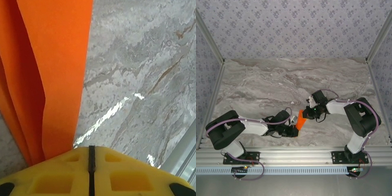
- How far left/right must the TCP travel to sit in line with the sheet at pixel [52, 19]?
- Seen from the wrist camera, the sheet at pixel [52, 19] is offset from the fingertips by 1.2 centimeters to the left.
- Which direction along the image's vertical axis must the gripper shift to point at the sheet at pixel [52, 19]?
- Pointing the TCP at the sheet at pixel [52, 19] means moving it in the image up.
